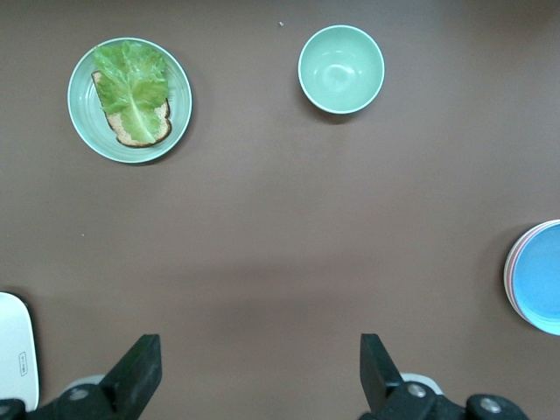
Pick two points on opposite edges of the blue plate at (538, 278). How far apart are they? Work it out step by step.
Physical size ~ 15.8 cm
Edge pixels: (535, 234), (535, 325)
Apparent size = 325 - 234 = 91 px
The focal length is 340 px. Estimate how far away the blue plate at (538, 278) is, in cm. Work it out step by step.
Depth = focal length * physical size / apparent size = 340 * 15.8 / 91 = 59.0 cm
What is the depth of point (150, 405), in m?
0.61
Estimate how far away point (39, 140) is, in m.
0.57
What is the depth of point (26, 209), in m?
0.58
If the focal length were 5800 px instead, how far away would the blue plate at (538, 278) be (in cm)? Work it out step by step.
Depth = focal length * physical size / apparent size = 5800 * 15.8 / 91 = 1007.0 cm
